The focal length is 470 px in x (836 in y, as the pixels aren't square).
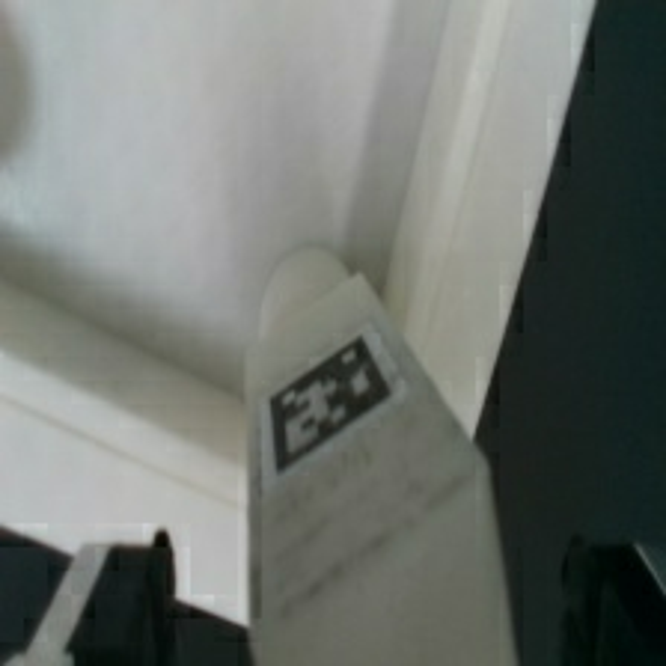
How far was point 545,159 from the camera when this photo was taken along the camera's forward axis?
0.394 ft

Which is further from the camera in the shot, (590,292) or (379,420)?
(590,292)

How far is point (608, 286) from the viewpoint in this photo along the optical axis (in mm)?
163

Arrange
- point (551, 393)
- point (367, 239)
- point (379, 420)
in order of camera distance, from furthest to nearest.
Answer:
point (551, 393) → point (367, 239) → point (379, 420)

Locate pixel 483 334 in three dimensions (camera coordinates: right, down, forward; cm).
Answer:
(3.9, 0.1, 12.7)

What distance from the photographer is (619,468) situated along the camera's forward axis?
178 millimetres

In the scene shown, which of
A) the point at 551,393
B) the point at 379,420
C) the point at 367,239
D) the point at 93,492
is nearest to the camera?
the point at 379,420

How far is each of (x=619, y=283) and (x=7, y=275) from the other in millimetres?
191

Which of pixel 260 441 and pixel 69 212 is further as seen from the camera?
pixel 69 212

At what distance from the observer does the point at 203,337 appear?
14.1cm

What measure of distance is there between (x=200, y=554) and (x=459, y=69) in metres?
0.10

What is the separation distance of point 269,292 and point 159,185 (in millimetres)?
35

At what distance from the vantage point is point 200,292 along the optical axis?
139 millimetres

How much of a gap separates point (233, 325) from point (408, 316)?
0.176 ft

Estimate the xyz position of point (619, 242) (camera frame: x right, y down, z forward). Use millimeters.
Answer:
(96, -16, 160)

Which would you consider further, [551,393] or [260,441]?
[551,393]

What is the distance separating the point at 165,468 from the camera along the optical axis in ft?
0.39

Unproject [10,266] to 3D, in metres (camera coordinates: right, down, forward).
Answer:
(-0.090, -0.009, 0.129)

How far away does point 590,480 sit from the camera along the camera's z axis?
177 millimetres

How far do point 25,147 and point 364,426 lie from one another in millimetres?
107

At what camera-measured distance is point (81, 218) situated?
0.426 ft

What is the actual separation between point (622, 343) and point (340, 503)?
14.4 centimetres

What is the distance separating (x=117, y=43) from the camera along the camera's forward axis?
124 mm
